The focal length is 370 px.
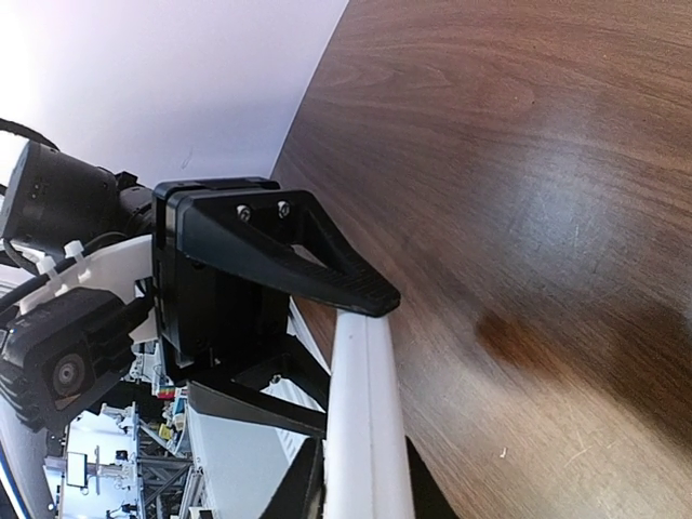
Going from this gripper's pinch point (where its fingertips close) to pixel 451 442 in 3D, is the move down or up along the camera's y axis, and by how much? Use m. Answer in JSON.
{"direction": "down", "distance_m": 0.060}

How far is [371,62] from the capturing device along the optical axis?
390 mm

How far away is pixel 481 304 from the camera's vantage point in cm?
20.9

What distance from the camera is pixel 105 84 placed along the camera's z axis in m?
0.459

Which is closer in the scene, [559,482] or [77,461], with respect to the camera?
[559,482]

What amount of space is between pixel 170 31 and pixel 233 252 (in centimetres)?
55.9

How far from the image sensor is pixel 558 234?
175 millimetres

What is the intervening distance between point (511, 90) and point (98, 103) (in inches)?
23.60

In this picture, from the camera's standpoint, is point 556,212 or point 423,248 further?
point 423,248

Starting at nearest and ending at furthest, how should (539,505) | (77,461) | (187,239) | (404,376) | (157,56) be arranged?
1. (187,239)
2. (539,505)
3. (404,376)
4. (157,56)
5. (77,461)

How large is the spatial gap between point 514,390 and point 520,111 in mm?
170

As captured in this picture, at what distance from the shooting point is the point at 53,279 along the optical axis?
10.3 centimetres

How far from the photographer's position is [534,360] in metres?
0.171

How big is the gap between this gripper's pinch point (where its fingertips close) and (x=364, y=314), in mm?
42

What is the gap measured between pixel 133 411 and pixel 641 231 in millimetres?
3898

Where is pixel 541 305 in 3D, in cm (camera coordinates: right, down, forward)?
(10.0, 2.5, 17.5)

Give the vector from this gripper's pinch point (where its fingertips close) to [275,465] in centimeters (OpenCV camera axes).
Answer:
(-9.1, 18.9, 28.5)

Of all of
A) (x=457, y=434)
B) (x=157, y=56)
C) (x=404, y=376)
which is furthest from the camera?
(x=157, y=56)

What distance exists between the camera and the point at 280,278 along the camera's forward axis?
0.377ft

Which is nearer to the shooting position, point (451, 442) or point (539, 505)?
point (539, 505)

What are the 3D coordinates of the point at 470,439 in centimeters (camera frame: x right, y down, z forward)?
(7.1, 10.7, 19.1)

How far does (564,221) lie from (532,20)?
15.6 cm

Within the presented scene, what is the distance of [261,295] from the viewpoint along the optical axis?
0.172m

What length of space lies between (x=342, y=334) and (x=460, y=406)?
5.45 inches

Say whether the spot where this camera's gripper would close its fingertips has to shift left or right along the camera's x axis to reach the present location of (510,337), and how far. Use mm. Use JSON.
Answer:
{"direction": "right", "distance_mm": 87}

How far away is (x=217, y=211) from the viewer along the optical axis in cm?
11.9

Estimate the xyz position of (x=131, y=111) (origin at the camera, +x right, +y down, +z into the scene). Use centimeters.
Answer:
(-36.2, -23.9, 49.7)
